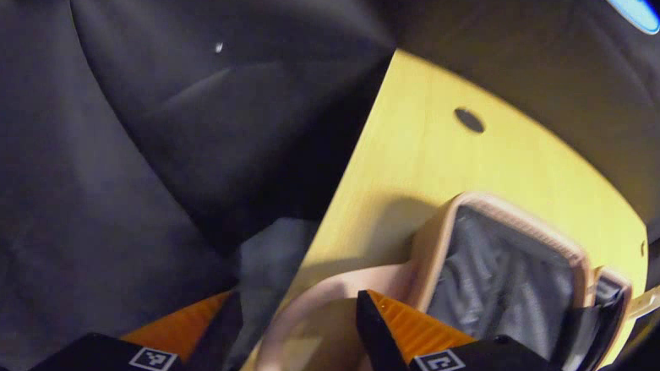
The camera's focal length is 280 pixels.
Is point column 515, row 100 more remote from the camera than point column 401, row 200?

Yes.

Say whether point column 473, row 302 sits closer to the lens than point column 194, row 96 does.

Yes.

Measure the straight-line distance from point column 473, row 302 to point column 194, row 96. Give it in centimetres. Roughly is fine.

From point column 473, row 302 to point column 194, row 96 it is 44 centimetres.

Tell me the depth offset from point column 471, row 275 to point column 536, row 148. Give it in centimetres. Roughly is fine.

Measured from the camera, point column 536, row 148 sits behind point column 471, row 275 by 20 centimetres.

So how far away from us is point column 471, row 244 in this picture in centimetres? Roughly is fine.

In this image, the depth of point column 471, row 244 is roughly 19 centimetres.

